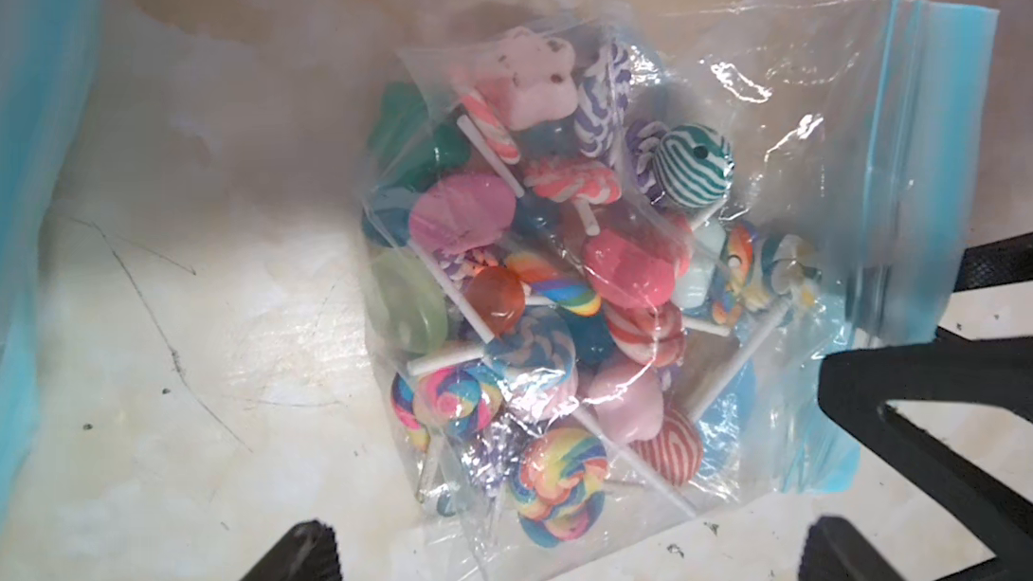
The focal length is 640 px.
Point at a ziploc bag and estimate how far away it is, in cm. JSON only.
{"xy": [672, 203], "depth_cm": 15.6}
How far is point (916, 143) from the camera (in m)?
0.146
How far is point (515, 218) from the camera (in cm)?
14.4
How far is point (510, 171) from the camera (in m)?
0.142
